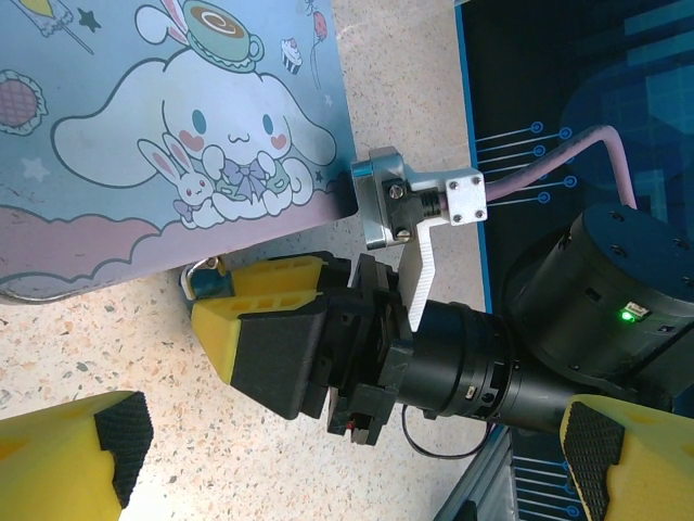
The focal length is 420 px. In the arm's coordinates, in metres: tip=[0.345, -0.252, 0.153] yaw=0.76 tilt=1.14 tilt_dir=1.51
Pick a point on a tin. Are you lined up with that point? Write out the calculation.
Tin: at (163, 130)
Spot straight below the gripper: (59, 380)
Gap right in the picture ≈ -0.011 m, after correcting for the viewing angle (in raw pixels, the point is right of the landing spot)
Gap up in the picture ≈ 0.083 m
Picture right, in the arm's axes = (cos(yaw), sin(yaw)) = (cos(0.76), sin(0.76)) = (0.725, 0.689)
Picture up, in the arm's axes = (-sin(yaw), cos(yaw)) = (-0.689, 0.725)
Move = gap right × picture right + gap up × picture up = -0.011 × (0.725, 0.689) + 0.083 × (-0.689, 0.725) = (-0.065, 0.053) m
New position = tip + move = (0.345, -0.252) + (-0.065, 0.053) = (0.280, -0.199) m
Length of the move = √((-0.065)² + 0.053²) = 0.084 m
Lined up (within 0.02 m)? 0.084 ≥ 0.02, so no
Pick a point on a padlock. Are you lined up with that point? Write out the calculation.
Padlock: at (208, 282)
Spot straight below the gripper: (59, 380)
Gap right in the picture ≈ 0.055 m
Gap up in the picture ≈ 0.045 m
Picture right, in the arm's axes = (cos(yaw), sin(yaw)) = (cos(0.76), sin(0.76)) = (0.725, 0.689)
Picture up, in the arm's axes = (-sin(yaw), cos(yaw)) = (-0.689, 0.725)
Move = gap right × picture right + gap up × picture up = 0.055 × (0.725, 0.689) + 0.045 × (-0.689, 0.725) = (0.009, 0.071) m
New position = tip + move = (0.345, -0.252) + (0.009, 0.071) = (0.354, -0.181) m
Length of the move = √(0.009² + 0.071²) = 0.072 m
Lined up (within 0.02 m)? 0.072 ≥ 0.02, so no
